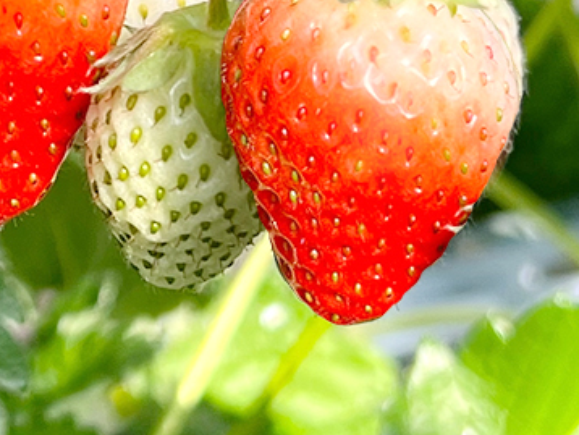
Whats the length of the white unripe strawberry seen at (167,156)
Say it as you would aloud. three centimetres
